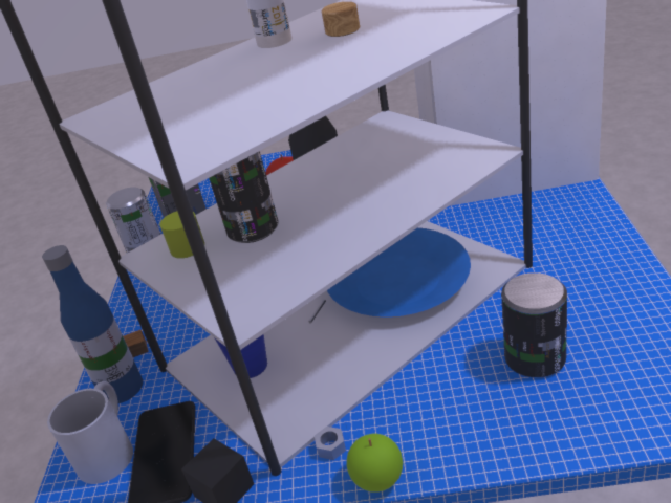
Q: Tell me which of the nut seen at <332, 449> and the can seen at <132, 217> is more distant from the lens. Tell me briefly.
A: The can, I'd say.
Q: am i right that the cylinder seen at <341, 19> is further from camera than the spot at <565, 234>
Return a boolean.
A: False
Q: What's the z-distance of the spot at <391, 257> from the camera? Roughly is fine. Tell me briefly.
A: It's roughly 1085 mm from the lens.
